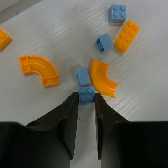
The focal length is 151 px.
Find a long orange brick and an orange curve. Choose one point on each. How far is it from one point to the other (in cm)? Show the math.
Long orange brick: at (126, 35), depth ≈ 15.9 cm
Orange curve: at (103, 79), depth ≈ 15.3 cm
Gap across the image ≈ 5.2 cm
Depth gap = 15.9 - 15.3 = 0.6 cm
Distance = √(gap across the image² + depth gap²) = √(5.2² + 0.6²) = 5.2 cm
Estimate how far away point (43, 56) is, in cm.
15.0
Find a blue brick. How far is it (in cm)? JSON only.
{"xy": [86, 94], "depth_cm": 14.8}
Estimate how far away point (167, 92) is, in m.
0.175
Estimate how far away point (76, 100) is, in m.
0.125
